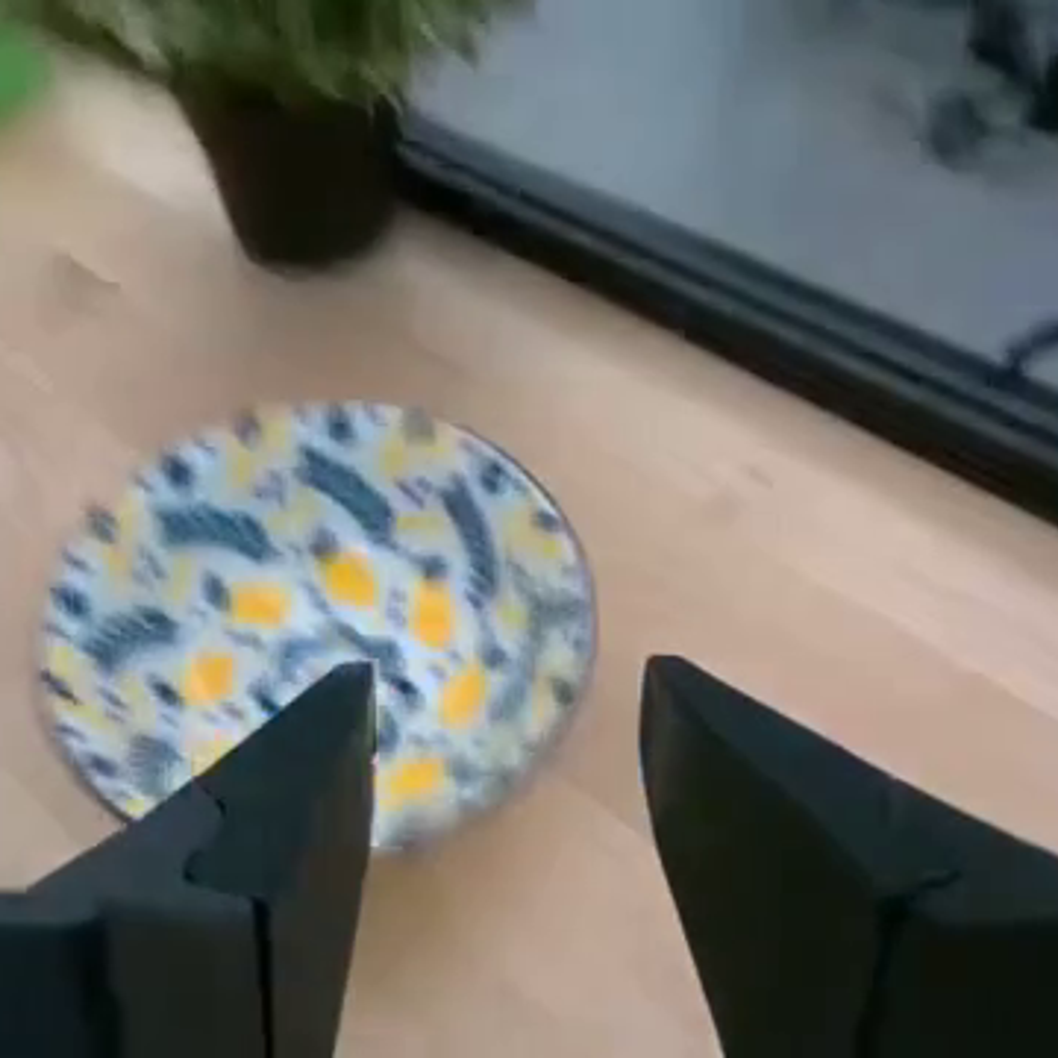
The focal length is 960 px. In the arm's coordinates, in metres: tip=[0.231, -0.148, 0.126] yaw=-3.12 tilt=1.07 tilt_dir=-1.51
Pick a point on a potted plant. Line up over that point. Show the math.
Potted plant: at (289, 72)
Spot straight below the gripper: (504, 1013)
Gap right in the picture ≈ -0.044 m
Gap up in the picture ≈ 0.203 m
Picture right, in the arm's axes = (cos(yaw), sin(yaw)) = (cos(-3.12), sin(-3.12)) = (-1.000, -0.022)
Picture up, in the arm's axes = (-sin(yaw), cos(yaw)) = (0.022, -1.000)
Move = gap right × picture right + gap up × picture up = -0.044 × (-1.000, -0.022) + 0.203 × (0.022, -1.000) = (0.048, -0.202) m
Goal = tip + move = (0.231, -0.148) + (0.048, -0.202) = (0.279, -0.350) m
Length of the move = √(0.048² + (-0.202)²) = 0.208 m
Lined up before moving (within 0.02 m)? 0.208 ≥ 0.02, so no
